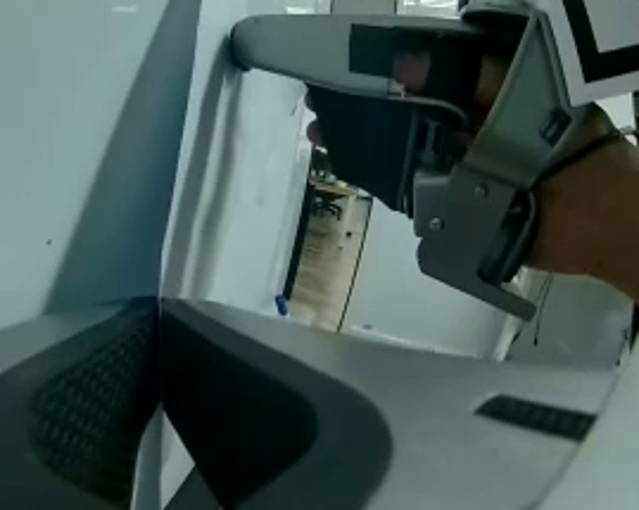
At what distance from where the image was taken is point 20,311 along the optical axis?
73 millimetres

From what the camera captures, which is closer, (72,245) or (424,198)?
(72,245)

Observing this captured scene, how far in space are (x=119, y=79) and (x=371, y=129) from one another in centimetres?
13.3

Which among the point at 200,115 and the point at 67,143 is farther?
the point at 200,115

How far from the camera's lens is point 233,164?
208 millimetres

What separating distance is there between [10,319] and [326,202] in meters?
2.853

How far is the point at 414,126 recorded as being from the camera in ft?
0.585

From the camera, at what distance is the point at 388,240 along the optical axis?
9.248 feet

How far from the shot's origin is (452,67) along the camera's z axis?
14.6 cm

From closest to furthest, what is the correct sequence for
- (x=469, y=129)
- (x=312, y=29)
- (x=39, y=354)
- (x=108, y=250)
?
(x=39, y=354)
(x=108, y=250)
(x=312, y=29)
(x=469, y=129)

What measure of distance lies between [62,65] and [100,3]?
2.1 centimetres

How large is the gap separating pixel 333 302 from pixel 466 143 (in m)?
2.990

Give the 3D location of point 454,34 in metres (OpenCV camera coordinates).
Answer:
(0.062, -0.082, 0.136)

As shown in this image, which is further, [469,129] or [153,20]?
[469,129]

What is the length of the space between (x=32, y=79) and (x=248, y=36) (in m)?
0.118

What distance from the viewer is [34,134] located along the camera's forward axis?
58 millimetres

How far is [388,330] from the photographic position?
3.064m

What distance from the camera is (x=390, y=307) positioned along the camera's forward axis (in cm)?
298.9

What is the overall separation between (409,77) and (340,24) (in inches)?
1.44

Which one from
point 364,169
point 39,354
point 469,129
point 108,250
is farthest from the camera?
point 364,169

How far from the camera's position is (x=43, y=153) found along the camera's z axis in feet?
0.205

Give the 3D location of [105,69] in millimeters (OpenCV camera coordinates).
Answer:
(-54, -47, 73)

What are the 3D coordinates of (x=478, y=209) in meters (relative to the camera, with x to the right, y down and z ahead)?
(0.068, -0.016, 0.164)
